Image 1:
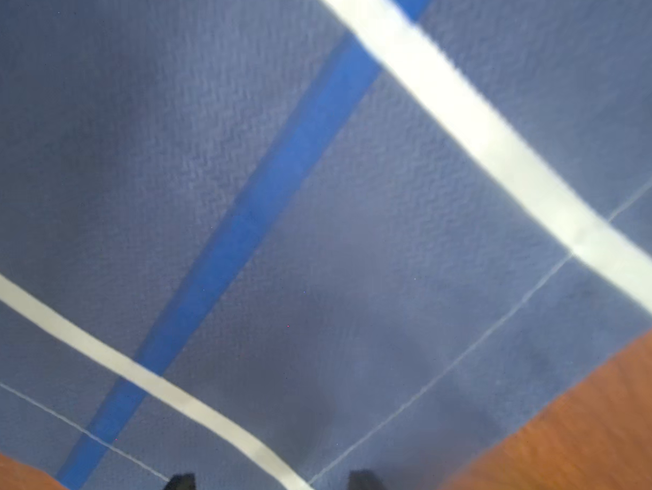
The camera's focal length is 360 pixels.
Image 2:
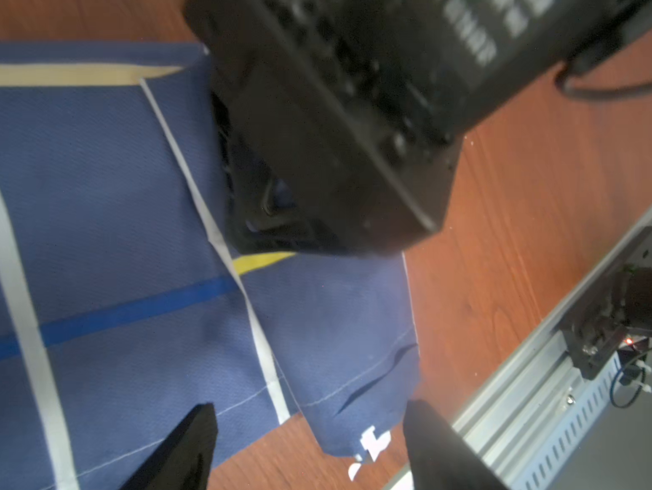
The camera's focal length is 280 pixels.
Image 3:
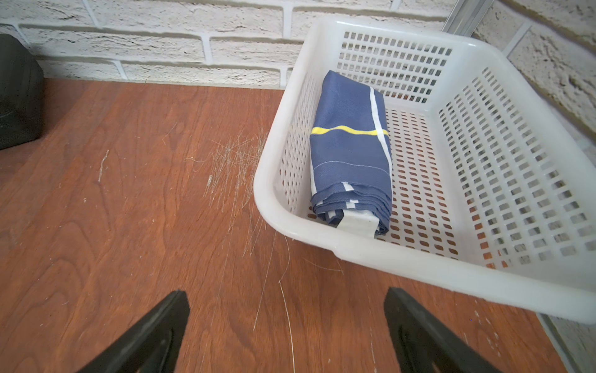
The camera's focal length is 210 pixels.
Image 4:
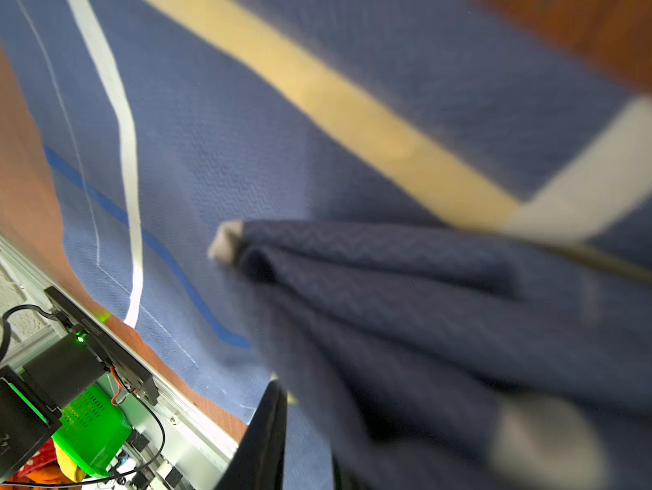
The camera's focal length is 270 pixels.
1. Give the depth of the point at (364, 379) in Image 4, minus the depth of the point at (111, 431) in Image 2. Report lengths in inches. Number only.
-2.9
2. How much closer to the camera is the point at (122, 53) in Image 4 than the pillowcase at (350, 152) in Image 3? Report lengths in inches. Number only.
6.4
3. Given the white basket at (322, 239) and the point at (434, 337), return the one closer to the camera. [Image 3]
point at (434, 337)
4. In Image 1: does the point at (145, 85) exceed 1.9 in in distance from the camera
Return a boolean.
true
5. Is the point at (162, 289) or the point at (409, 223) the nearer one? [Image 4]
point at (409, 223)
